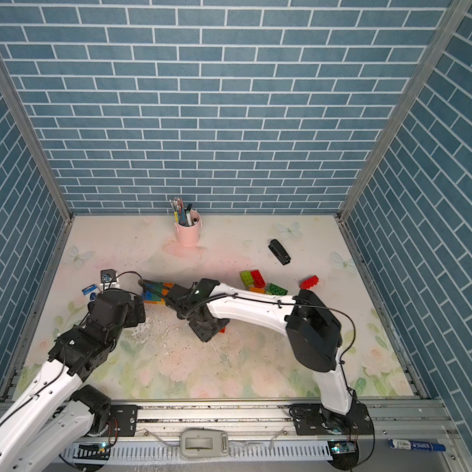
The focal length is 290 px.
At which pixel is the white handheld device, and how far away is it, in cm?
(195, 443), 70.0 cm
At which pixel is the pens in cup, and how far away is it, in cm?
(185, 220), 106.9 cm
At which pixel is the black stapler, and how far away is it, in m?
(284, 258), 1.067 m
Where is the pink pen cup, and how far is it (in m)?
(188, 235), 1.089 m
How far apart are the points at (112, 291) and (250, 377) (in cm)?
49.2
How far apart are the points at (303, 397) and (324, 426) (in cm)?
8.2
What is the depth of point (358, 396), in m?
0.80
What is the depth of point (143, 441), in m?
0.73
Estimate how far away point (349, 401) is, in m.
0.64
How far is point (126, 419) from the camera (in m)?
0.75
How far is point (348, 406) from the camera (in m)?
0.63
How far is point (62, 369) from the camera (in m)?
0.49
